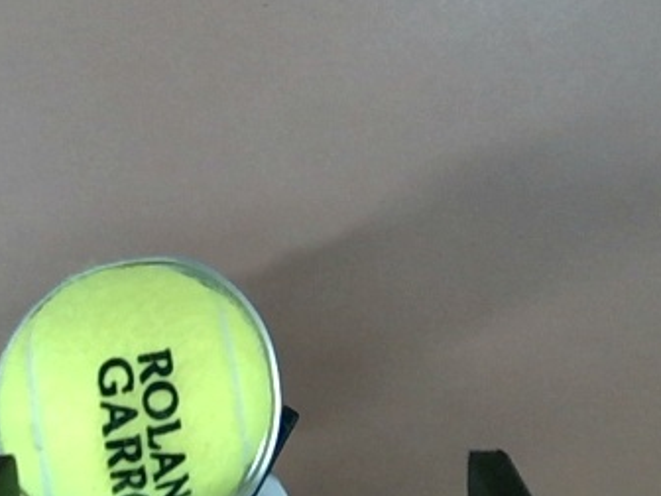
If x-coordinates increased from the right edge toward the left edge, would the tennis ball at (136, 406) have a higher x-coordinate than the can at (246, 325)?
yes
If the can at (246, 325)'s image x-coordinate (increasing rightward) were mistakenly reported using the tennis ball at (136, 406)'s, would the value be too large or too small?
too small
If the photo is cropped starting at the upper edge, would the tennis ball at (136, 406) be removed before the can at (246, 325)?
no
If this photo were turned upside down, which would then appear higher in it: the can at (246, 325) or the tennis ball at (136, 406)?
the tennis ball
